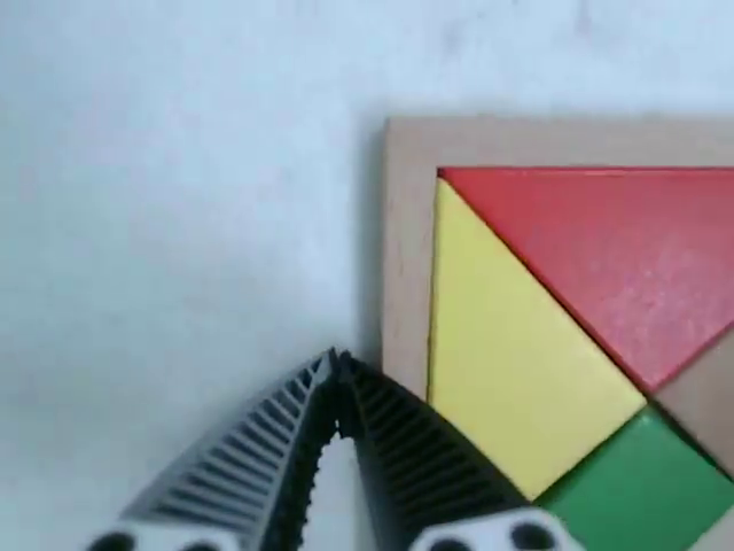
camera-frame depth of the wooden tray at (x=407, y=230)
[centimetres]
About 11.5 cm

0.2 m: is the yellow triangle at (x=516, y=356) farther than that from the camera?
Nope

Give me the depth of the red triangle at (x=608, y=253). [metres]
About 0.122 m

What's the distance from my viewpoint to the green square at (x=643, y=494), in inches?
About 5.3 in

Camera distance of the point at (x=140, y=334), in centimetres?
About 12.1 cm

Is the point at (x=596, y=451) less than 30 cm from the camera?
Yep

